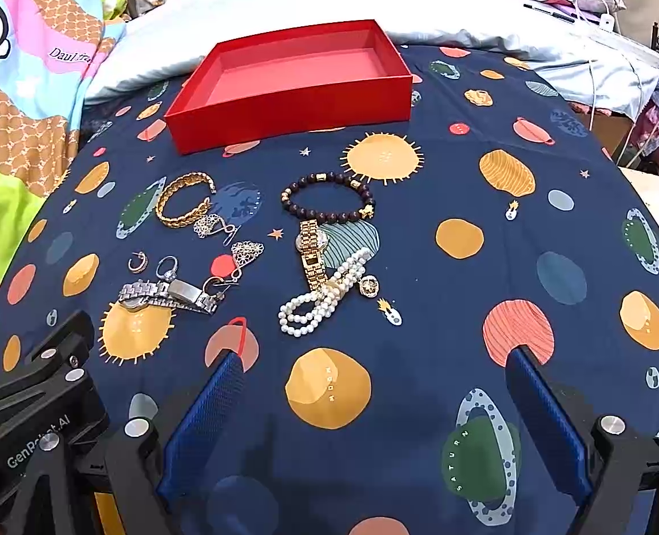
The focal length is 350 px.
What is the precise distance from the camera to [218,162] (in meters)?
0.320

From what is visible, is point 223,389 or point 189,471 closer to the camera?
point 189,471

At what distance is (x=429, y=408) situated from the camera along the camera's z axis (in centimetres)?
17.2

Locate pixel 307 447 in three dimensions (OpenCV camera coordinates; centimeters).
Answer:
(-1.4, 9.4, 16.9)

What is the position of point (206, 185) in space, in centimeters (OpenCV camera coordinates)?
(-11.4, -7.3, 30.6)

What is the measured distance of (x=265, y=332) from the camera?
21.3 centimetres

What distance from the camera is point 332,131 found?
1.068 ft

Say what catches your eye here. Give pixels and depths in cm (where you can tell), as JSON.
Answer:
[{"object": "shallow red box", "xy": [288, 92], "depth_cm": 29.3}, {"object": "dark bead bracelet", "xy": [328, 195]}, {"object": "pearl strand", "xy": [323, 298]}, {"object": "silver watch", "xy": [167, 296], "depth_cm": 23.5}, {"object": "gold bangle", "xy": [185, 200]}, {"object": "gold watch", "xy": [313, 253], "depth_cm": 23.3}]

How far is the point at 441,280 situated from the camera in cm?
21.8

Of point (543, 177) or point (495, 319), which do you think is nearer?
point (495, 319)

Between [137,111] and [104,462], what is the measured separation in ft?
1.775

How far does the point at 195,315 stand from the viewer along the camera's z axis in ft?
0.739

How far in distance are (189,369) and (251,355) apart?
43 millimetres

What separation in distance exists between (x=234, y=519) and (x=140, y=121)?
0.483 meters

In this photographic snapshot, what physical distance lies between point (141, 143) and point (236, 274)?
0.887 feet

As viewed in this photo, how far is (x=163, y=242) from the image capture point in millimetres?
271

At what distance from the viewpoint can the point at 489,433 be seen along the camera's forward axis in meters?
0.157

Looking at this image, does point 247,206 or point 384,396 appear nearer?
point 384,396
